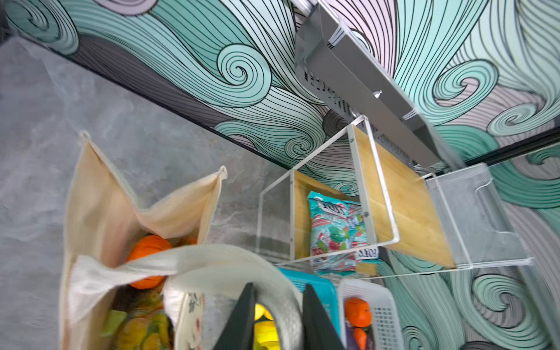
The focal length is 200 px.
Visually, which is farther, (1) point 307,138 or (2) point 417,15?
(1) point 307,138

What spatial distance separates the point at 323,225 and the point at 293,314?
1.165ft

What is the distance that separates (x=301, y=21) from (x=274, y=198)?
1.396 feet

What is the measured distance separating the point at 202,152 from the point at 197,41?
0.24m

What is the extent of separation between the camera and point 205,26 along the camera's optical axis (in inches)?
15.59

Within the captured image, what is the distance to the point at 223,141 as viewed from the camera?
1.943 ft

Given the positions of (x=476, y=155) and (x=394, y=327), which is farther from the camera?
(x=476, y=155)

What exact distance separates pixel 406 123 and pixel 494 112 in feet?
0.78

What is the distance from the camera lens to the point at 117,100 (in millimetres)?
457

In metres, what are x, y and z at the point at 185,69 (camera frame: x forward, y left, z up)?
(0.467, 0.215, 0.245)

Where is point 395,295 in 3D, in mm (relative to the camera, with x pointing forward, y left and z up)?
(754, -464, -419)

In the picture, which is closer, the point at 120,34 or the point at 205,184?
the point at 205,184

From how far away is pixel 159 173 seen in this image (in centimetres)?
45.0

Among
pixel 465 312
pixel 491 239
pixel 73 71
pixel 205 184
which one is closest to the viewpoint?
pixel 205 184

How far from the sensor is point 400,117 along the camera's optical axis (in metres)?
0.50

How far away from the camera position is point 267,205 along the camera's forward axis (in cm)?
59.6

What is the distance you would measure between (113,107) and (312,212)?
19.72 inches

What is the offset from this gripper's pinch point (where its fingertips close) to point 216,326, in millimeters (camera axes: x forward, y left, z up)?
(289, 114, -218)

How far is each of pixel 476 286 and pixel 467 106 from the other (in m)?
0.50

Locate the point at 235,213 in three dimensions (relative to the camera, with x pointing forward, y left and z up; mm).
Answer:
(524, 108, -86)

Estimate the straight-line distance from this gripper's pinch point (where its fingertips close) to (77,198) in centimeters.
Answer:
16.2

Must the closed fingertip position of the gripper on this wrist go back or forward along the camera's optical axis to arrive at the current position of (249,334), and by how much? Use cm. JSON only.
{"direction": "back", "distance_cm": 2.6}

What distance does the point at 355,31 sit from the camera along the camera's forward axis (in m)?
0.39

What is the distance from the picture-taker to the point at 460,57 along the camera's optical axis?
1.357ft

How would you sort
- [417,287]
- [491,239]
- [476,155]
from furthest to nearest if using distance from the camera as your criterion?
1. [417,287]
2. [476,155]
3. [491,239]

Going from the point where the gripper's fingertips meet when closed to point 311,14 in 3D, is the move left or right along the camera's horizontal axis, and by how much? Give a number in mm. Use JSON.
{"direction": "right", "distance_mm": 61}

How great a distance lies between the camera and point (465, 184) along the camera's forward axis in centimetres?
61.9
